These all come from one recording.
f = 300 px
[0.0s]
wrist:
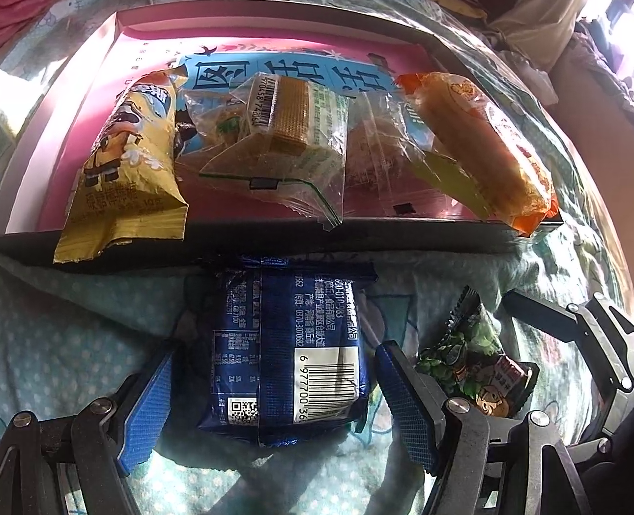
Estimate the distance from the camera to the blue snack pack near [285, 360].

9.3 centimeters

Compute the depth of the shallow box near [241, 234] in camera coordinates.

9.6 centimeters

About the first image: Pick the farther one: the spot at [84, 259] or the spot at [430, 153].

The spot at [430, 153]

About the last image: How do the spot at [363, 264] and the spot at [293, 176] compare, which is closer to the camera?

The spot at [293, 176]

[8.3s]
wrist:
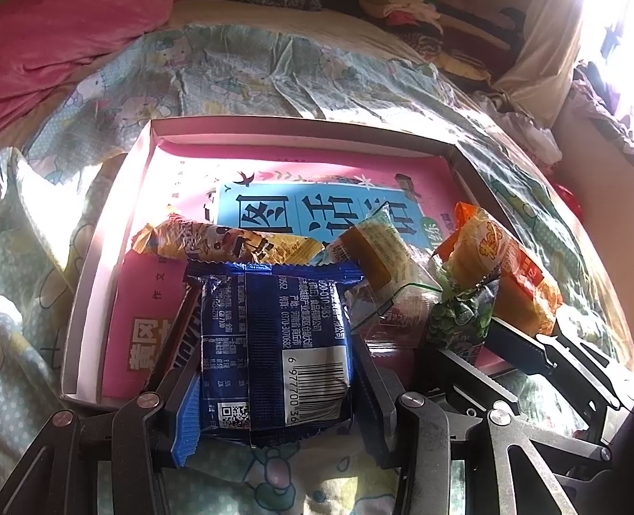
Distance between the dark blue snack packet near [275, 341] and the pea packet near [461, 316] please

8.5 centimeters

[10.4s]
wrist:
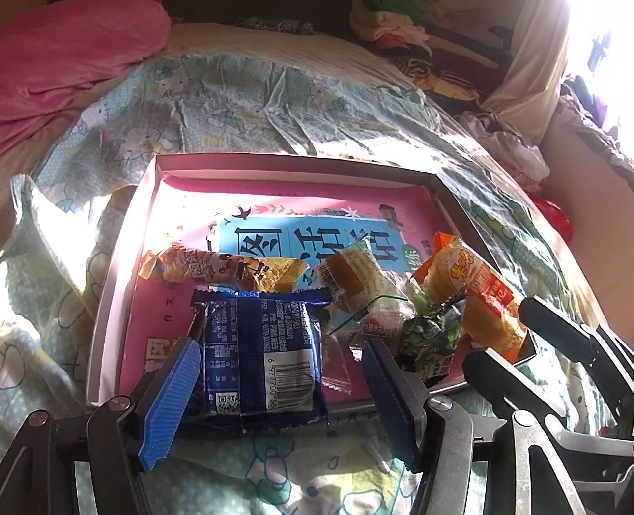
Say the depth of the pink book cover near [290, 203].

27.7 centimeters

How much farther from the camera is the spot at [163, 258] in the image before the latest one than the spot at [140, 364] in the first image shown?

7.7 centimeters

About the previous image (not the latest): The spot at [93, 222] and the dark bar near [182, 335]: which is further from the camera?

The spot at [93, 222]

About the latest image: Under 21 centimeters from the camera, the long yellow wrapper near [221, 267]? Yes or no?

Yes

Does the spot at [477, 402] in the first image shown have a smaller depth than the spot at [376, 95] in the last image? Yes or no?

Yes

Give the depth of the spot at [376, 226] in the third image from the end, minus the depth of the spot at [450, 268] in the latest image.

-8.0 centimeters

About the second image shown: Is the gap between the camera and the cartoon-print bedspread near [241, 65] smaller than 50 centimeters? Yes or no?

Yes

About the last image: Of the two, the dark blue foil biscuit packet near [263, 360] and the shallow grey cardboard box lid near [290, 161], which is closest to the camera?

The dark blue foil biscuit packet

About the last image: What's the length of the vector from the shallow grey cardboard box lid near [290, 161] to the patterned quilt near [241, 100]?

22.9 centimeters

